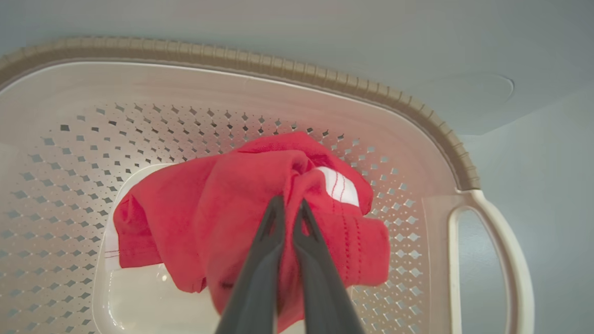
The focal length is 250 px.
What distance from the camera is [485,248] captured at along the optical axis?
0.34 metres

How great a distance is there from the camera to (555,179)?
0.41m

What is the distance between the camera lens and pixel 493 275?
335 mm

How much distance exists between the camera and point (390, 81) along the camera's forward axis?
261mm

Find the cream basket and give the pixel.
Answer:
(317,81)

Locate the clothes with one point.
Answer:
[246, 210]
